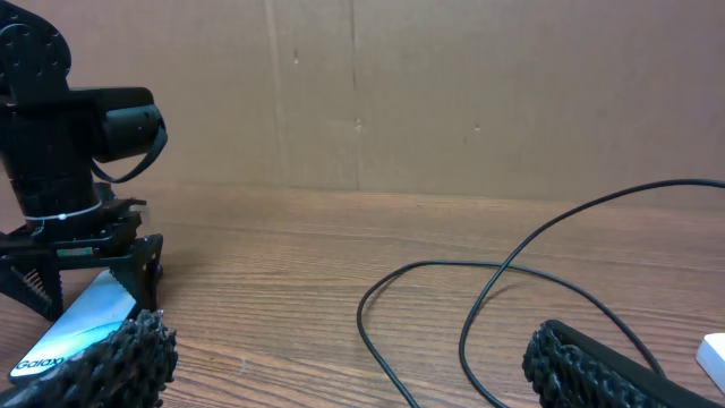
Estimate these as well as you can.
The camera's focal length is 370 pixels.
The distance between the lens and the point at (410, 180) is 629 mm.
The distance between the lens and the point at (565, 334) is 82 mm.
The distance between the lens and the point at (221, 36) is 614 mm.
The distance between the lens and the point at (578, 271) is 415 mm.
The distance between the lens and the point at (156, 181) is 754 mm.
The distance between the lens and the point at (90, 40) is 676 mm.
